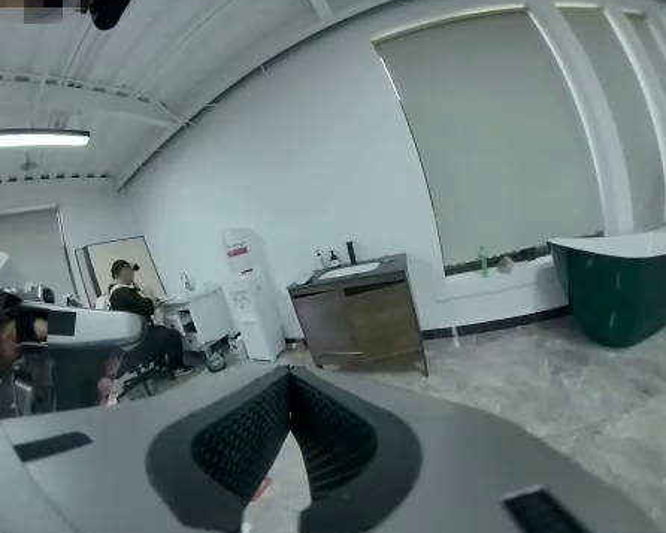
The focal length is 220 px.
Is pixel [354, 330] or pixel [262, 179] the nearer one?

Pixel [354, 330] is closer.

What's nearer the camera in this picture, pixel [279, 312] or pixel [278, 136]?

That would be pixel [278, 136].

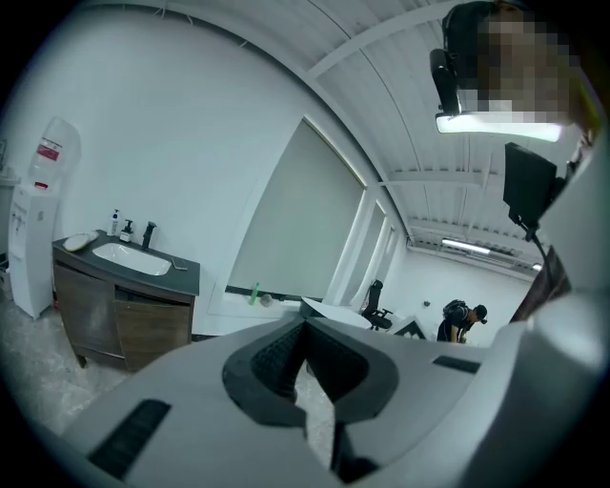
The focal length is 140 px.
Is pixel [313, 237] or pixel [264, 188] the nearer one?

Pixel [264, 188] is closer.

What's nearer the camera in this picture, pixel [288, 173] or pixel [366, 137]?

That would be pixel [288, 173].

